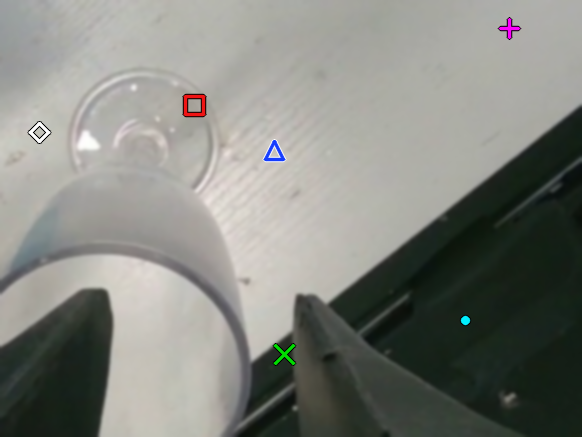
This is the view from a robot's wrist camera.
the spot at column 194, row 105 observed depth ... 32.1 cm.
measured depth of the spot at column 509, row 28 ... 33.4 cm.
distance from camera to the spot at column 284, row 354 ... 36.9 cm.
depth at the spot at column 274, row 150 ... 33.4 cm.
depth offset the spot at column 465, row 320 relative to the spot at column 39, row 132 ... 6.4 cm.
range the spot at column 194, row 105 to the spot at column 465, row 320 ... 18.0 cm.
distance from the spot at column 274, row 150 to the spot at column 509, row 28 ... 12.1 cm.
